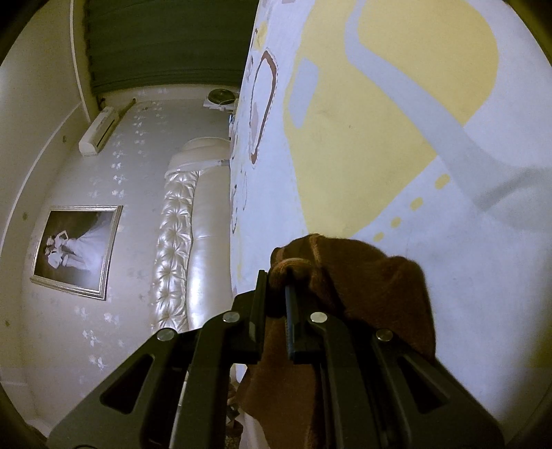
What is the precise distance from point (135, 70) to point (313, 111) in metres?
3.23

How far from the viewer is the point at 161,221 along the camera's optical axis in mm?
1432

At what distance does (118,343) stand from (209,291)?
0.97 metres

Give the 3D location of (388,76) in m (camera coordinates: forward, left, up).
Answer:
(0.073, -0.054, 0.071)

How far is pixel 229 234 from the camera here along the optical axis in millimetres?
1315

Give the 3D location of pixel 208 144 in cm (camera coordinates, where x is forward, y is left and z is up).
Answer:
(172.1, 60.7, 70.4)

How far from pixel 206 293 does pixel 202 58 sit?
265.4 cm

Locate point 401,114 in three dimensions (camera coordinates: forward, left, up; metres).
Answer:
(0.071, -0.054, 0.047)

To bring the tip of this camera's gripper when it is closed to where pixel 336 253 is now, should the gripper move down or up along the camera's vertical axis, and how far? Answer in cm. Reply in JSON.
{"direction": "up", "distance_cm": 2.1}

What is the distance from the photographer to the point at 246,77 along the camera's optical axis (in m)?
0.90

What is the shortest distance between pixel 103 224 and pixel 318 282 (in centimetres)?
211.7

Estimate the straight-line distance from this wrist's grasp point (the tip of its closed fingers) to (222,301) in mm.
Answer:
1114

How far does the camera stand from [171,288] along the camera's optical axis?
1170 millimetres

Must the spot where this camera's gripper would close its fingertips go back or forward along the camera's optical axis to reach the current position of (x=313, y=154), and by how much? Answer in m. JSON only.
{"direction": "forward", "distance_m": 0.035}

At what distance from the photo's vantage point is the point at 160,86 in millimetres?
2224

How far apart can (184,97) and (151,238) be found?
86.09 inches

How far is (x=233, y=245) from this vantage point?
1086 millimetres

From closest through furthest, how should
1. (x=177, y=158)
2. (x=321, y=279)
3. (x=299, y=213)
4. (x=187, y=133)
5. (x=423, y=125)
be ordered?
1. (x=423, y=125)
2. (x=321, y=279)
3. (x=299, y=213)
4. (x=177, y=158)
5. (x=187, y=133)

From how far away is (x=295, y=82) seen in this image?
20.3 centimetres

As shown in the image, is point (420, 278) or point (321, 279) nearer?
point (420, 278)

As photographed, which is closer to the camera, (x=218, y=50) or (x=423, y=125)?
(x=423, y=125)

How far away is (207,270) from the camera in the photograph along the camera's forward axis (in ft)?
3.96

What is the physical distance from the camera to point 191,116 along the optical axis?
2.26m

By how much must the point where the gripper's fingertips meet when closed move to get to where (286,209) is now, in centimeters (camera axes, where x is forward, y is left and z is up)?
(10.5, -0.9, 5.2)

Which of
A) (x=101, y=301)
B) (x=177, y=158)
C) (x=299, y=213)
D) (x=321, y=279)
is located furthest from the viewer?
(x=177, y=158)

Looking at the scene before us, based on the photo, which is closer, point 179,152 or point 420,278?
point 420,278

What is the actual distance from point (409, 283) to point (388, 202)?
37mm
